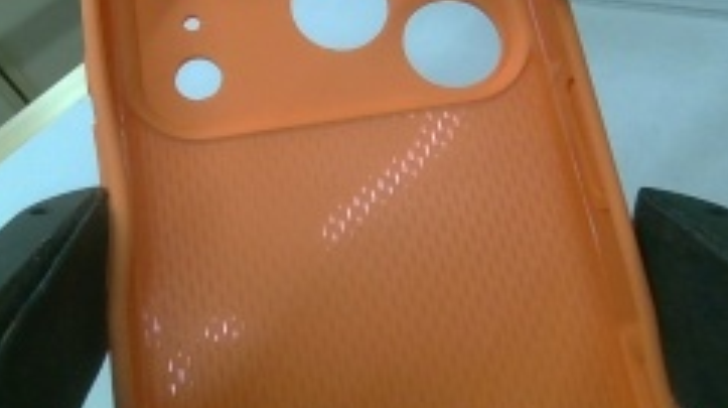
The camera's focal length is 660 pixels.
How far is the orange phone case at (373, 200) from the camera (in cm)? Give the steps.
True span ~ 6.8 cm
Opposite edges: (111, 222), (617, 180)
Apparent span = sqrt((617 - 111)**2 + (222 - 180)**2) = 508 px
Distance from the camera = focal length * true span / apparent span = 660 * 6.8 / 508 = 8.8 cm
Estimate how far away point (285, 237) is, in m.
0.092
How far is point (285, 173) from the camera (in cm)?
9.5
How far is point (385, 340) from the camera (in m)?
0.089
